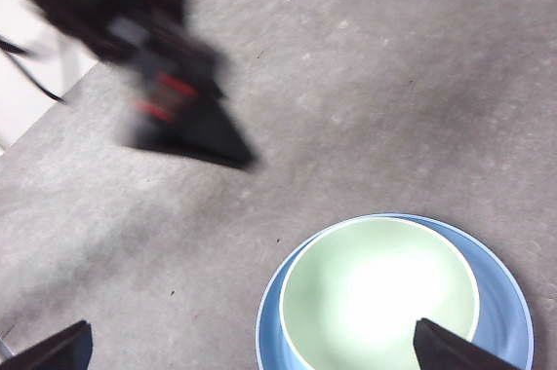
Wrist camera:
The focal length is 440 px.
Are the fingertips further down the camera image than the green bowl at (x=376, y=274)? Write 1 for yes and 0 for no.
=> 1
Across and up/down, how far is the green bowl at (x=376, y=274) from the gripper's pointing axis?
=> 10.4 centimetres right / 10.0 centimetres down
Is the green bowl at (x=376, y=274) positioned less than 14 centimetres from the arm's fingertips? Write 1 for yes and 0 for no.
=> 0
